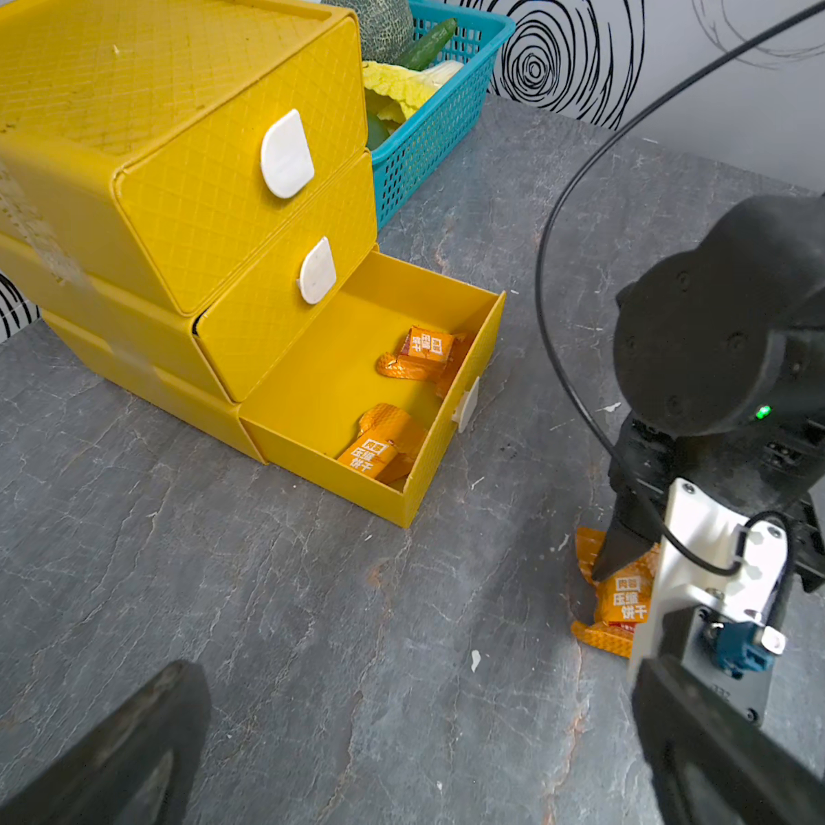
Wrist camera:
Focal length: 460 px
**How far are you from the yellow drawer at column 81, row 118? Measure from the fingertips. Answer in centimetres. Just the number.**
27

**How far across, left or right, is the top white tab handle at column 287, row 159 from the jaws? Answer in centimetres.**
7 to the left

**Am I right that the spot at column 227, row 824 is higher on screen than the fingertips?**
no

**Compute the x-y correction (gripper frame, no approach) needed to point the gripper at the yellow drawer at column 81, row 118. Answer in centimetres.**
16 to the left; 11 up

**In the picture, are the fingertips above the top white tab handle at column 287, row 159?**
no

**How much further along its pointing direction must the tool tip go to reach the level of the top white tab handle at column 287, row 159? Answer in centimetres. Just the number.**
22

